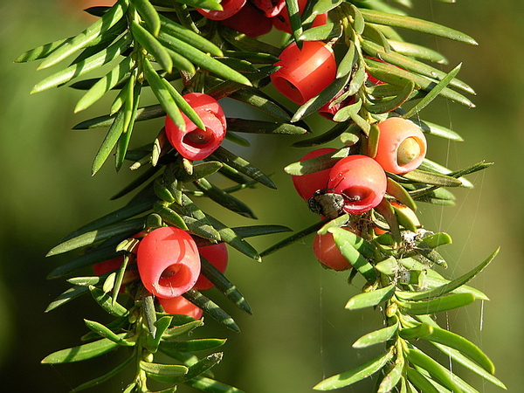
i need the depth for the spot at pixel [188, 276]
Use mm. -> About 134 mm
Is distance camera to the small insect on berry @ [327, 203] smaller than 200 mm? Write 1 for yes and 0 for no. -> 1
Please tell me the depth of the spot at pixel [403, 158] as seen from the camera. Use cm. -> About 13.0 cm
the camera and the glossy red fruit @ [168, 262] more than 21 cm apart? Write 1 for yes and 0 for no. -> 0
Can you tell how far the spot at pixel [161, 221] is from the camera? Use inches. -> About 5.3 in
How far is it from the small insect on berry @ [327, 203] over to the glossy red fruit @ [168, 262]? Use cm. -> About 2.5 cm
